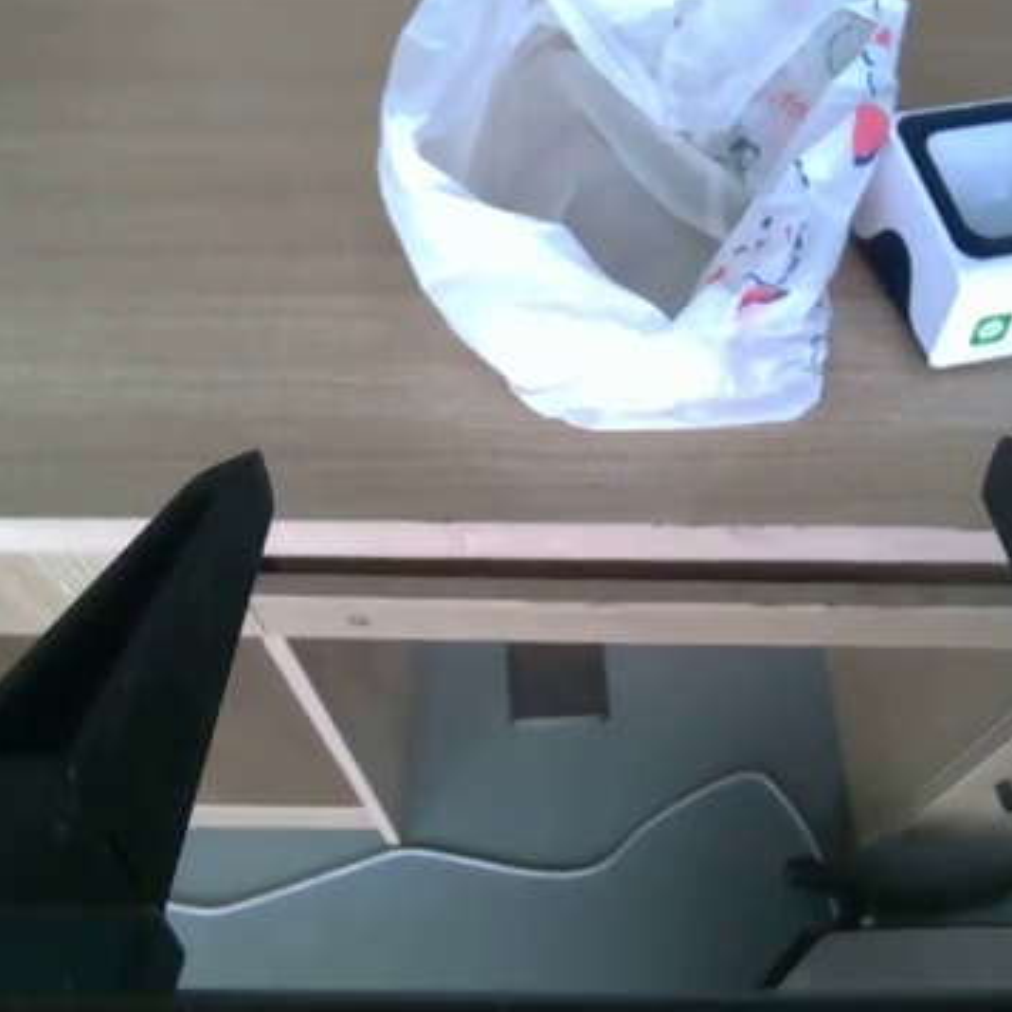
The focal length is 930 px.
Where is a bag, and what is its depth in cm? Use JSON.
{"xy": [635, 132], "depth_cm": 52.4}
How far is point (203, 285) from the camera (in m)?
0.469
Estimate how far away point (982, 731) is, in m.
0.722
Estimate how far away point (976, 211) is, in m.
0.420
